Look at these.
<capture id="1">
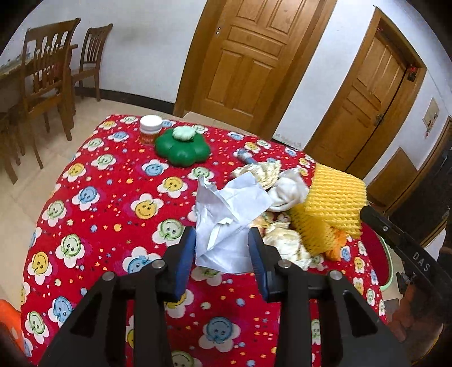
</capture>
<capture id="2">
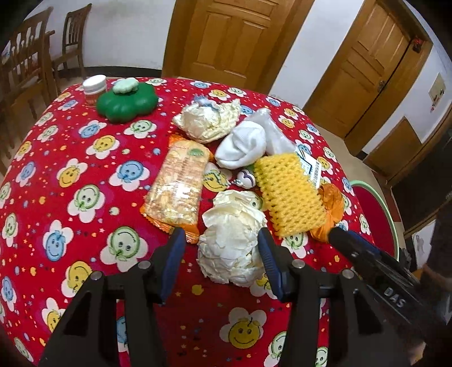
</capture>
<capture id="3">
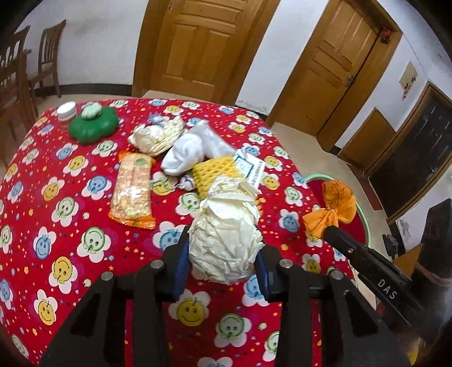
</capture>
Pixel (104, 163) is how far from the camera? Estimated at 19.4 cm.
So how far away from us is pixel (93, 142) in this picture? Around 20.5 cm.
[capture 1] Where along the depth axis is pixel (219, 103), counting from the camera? It's roughly 162.4 cm from the lens.
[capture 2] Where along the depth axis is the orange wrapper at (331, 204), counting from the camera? 16.9 cm from the camera.
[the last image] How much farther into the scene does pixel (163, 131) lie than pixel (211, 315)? Roughly 8.0 cm farther from the camera.
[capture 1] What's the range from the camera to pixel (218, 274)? 16.9 cm from the camera.
